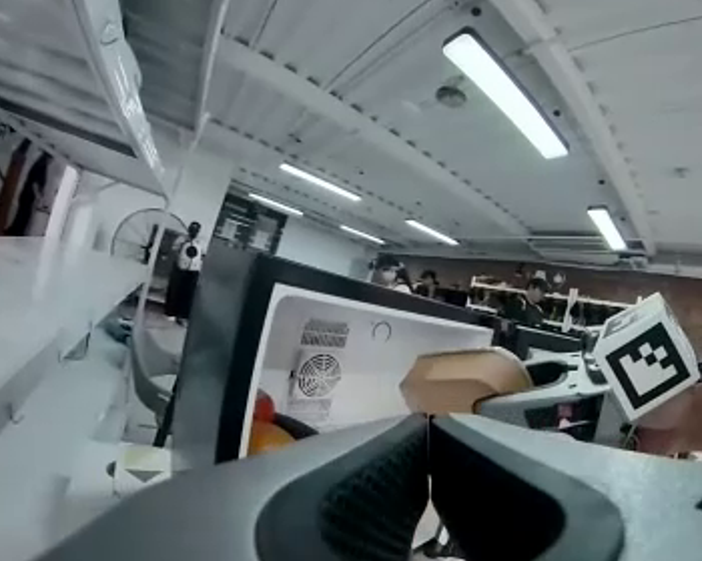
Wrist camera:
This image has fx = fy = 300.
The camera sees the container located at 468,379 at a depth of 0.9 ft.
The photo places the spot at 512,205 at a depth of 11.8 ft.
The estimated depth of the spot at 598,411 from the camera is 0.6 ft.
